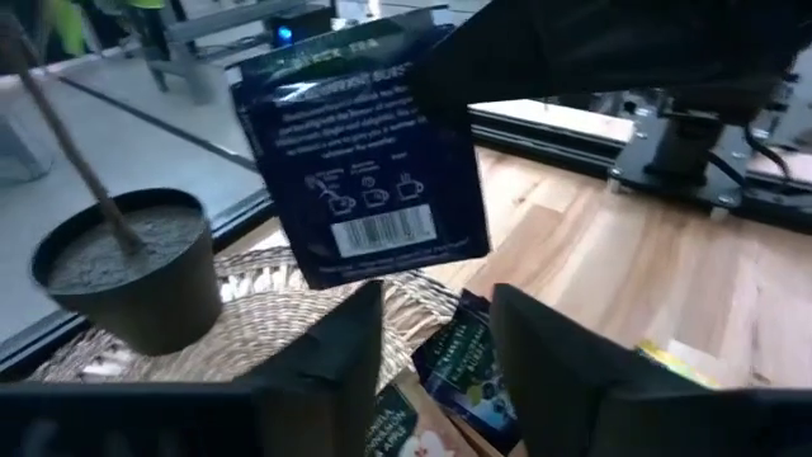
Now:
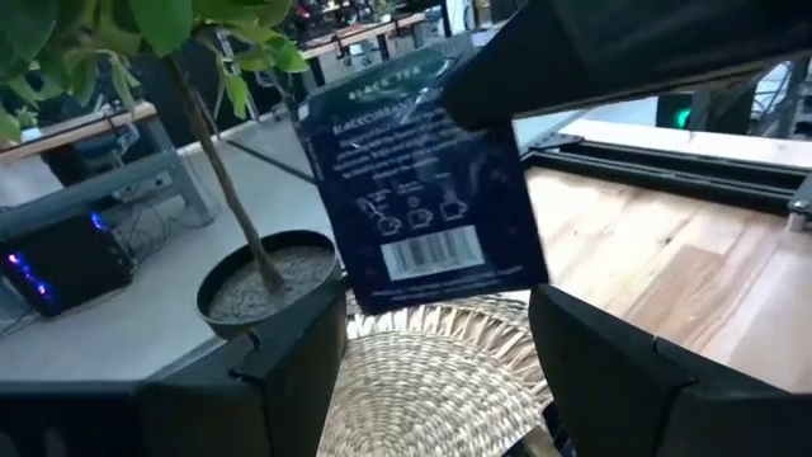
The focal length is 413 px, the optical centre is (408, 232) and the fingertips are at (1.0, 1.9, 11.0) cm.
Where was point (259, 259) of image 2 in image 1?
[112, 221]
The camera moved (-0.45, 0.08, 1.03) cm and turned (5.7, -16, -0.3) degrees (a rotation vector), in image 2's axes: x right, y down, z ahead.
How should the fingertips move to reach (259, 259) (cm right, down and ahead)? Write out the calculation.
Match in image 1: (112, 221)
Lens distortion: small
Corrected for the turn = (112, 221) rotated by (-5.7, 16, 0.3) degrees = (260, 260)
Parallax in x = 260 − 259 = 1 px, too small to triangulate
Depth by eye ≈ 32.5 cm
Right of the camera = (x − centre x) × depth / focal length = (259 − 408) × 32.5 / 413 = -11.7 cm
Down from the camera = (y − centre y) × depth / focal length = (259 − 232) × 32.5 / 413 = 2.1 cm
Offset = (right, down, depth) − fingertips = (-11.7, 2.1, 32.5) − (1.0, 1.9, 11.0) = (-12.7, 0.2, 21.5) cm
Between the fingers? no
